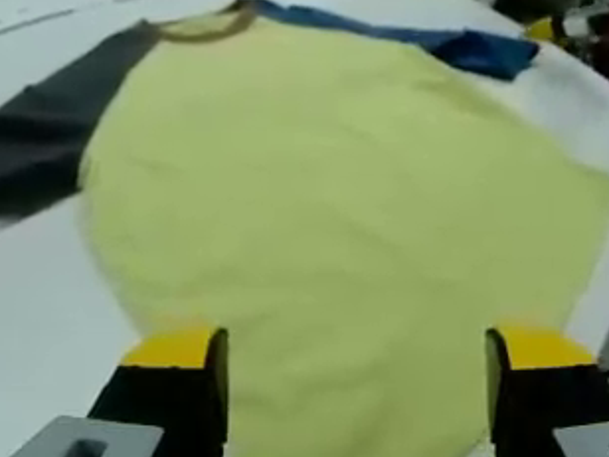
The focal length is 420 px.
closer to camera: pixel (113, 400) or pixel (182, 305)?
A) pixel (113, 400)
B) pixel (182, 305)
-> A
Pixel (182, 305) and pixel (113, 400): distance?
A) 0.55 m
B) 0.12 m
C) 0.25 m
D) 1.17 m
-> B
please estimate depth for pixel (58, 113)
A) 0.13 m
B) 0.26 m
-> B
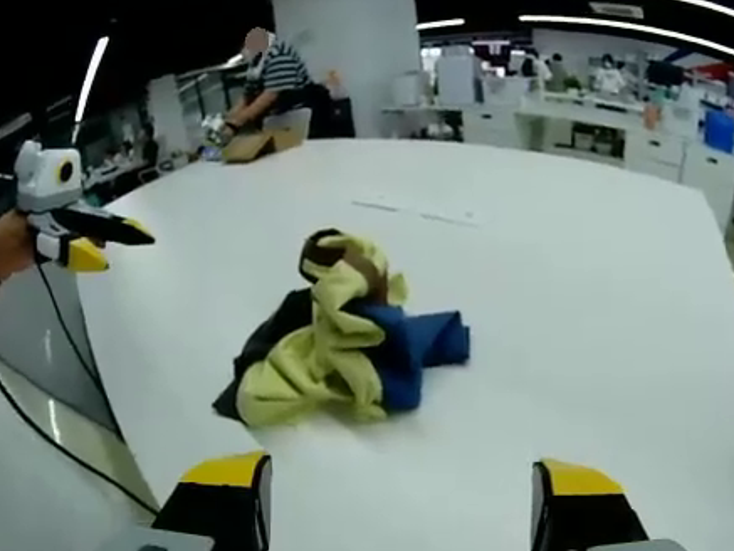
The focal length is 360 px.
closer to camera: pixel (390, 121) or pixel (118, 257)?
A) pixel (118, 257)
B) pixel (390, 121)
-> A
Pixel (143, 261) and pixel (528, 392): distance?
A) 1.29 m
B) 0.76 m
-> B
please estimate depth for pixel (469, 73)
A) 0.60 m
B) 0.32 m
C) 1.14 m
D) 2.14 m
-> D
